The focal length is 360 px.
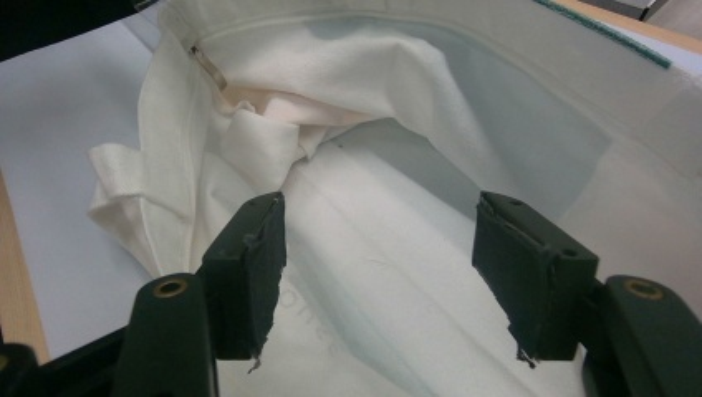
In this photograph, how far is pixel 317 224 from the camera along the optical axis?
23.3 cm

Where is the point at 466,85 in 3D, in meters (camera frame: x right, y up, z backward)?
(0.063, 0.062, -0.197)

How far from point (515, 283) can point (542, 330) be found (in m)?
0.012

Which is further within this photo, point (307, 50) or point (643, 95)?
point (307, 50)

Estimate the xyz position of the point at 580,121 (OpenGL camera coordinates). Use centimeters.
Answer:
(10.2, 3.4, -15.9)

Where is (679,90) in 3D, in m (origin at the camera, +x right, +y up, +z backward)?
(0.108, 0.035, -0.117)

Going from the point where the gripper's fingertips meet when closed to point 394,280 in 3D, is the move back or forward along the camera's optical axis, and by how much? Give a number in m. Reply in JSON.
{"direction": "forward", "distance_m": 0.093}

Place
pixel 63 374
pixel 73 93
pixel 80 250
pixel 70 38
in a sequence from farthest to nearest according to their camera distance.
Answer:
pixel 70 38 → pixel 73 93 → pixel 80 250 → pixel 63 374

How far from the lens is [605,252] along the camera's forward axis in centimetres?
16.9

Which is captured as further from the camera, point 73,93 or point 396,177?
point 73,93

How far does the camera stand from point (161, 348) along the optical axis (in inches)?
2.07

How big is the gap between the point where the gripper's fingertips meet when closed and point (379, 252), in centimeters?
10.8

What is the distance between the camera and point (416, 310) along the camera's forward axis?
194 mm

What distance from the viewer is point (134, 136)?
306 millimetres

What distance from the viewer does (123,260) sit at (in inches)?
9.34

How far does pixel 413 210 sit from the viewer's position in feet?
0.762

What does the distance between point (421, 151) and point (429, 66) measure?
75mm

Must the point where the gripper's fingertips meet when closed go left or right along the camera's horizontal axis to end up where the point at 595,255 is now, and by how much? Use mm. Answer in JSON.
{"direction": "right", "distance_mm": 38}

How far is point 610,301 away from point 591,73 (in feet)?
0.378

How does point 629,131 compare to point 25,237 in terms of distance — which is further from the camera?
point 25,237

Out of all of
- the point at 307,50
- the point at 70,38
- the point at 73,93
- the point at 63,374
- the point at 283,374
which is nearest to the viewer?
the point at 63,374

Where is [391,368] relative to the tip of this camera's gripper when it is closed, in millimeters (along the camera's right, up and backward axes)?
(12, -78, -66)

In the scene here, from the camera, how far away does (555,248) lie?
0.071m

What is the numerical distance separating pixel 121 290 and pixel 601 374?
0.250m

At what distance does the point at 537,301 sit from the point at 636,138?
0.340 ft

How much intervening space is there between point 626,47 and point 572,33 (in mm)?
21

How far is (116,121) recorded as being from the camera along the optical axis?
320 mm
